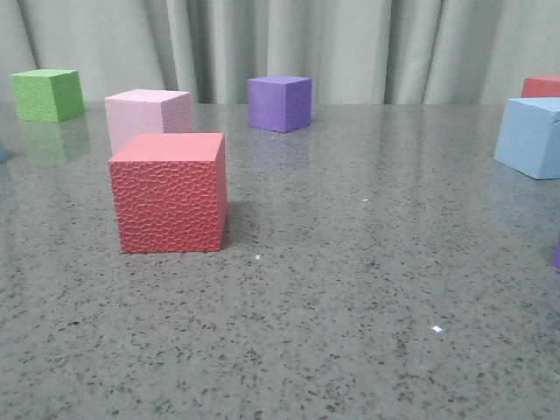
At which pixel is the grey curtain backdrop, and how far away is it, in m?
(352, 52), 0.676 m
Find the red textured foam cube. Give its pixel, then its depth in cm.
(171, 189), 24.9 cm
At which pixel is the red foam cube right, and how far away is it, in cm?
(533, 87), 54.5 cm
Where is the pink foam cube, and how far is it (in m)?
(142, 111), 0.409 m
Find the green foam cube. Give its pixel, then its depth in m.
(40, 95), 0.561 m
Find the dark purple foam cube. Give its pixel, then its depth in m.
(283, 104), 0.518 m
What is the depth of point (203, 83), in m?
0.80
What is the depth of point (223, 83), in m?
0.71
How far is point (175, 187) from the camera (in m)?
0.25
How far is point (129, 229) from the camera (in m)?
0.26
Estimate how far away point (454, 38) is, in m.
0.66
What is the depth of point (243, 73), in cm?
72.7
